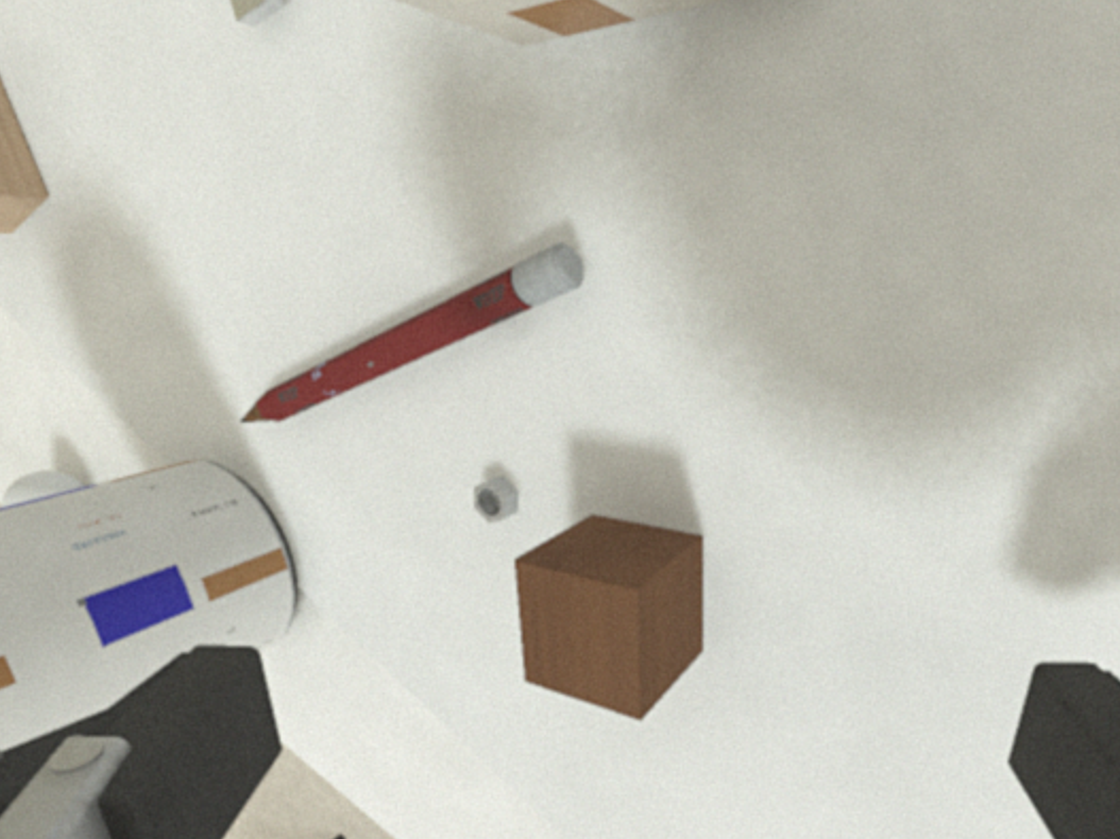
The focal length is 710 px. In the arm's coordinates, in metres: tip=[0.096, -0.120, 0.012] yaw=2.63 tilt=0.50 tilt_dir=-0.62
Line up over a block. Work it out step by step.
Block: pixel (611, 612)
Going straight down, the gripper lands at: (778, 563)
Error right in the image ≈ -0.022 m
Error up in the image ≈ -0.004 m
Image right, in the arm's axes = (cos(yaw), sin(yaw)) = (cos(2.63), sin(2.63)) = (-0.872, 0.490)
Image up, in the arm's axes = (-sin(yaw), cos(yaw)) = (-0.490, -0.872)
Move = error right × image right + error up × image up = -0.022 × (-0.872, 0.490) + (-0.004) × (-0.490, -0.872) = (0.021, -0.007) m
New position = tip + move = (0.096, -0.120) + (0.021, -0.007) = (0.117, -0.127) m
Length of the move = √(0.021² + (-0.007)²) = 0.022 m
Lined up to begin with (within 0.02 m)? 0.022 ≥ 0.02, so no
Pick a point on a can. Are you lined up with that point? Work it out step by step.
Can: pixel (124, 589)
Going straight down, the gripper lands at: (778, 563)
Error right in the image ≈ -0.157 m
Error up in the image ≈ -0.029 m
Image right, in the arm's axes = (cos(yaw), sin(yaw)) = (cos(2.63), sin(2.63)) = (-0.872, 0.490)
Image up, in the arm's axes = (-sin(yaw), cos(yaw)) = (-0.490, -0.872)
Move = error right × image right + error up × image up = -0.157 × (-0.872, 0.490) + (-0.029) × (-0.490, -0.872) = (0.151, -0.052) m
New position = tip + move = (0.096, -0.120) + (0.151, -0.052) = (0.247, -0.172) m
Length of the move = √(0.151² + (-0.052)²) = 0.160 m
Lined up (within 0.02 m)? 0.160 ≥ 0.02, so no
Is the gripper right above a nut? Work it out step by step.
Nut: pixel (489, 504)
Going straight down, the gripper lands at: (778, 563)
Error right in the image ≈ -0.073 m
Error up in the image ≈ -0.002 m
Image right, in the arm's axes = (cos(yaw), sin(yaw)) = (cos(2.63), sin(2.63)) = (-0.872, 0.490)
Image up, in the arm's axes = (-sin(yaw), cos(yaw)) = (-0.490, -0.872)
Move = error right × image right + error up × image up = -0.073 × (-0.872, 0.490) + (-0.002) × (-0.490, -0.872) = (0.065, -0.034) m
New position = tip + move = (0.096, -0.120) + (0.065, -0.034) = (0.161, -0.154) m
Length of the move = √(0.065² + (-0.034)²) = 0.073 m
Lined up (within 0.02 m)? 0.073 ≥ 0.02, so no
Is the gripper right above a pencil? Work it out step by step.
Pencil: pixel (428, 332)
Going straight down, the gripper lands at: (778, 563)
Error right in the image ≈ -0.082 m
Error up in the image ≈ 0.040 m
Image right, in the arm's axes = (cos(yaw), sin(yaw)) = (cos(2.63), sin(2.63)) = (-0.872, 0.490)
Image up, in the arm's axes = (-sin(yaw), cos(yaw)) = (-0.490, -0.872)
Move = error right × image right + error up × image up = -0.082 × (-0.872, 0.490) + 0.040 × (-0.490, -0.872) = (0.052, -0.075) m
New position = tip + move = (0.096, -0.120) + (0.052, -0.075) = (0.148, -0.195) m
Length of the move = √(0.052² + (-0.075)²) = 0.091 m
Lined up (within 0.02 m)? 0.091 ≥ 0.02, so no
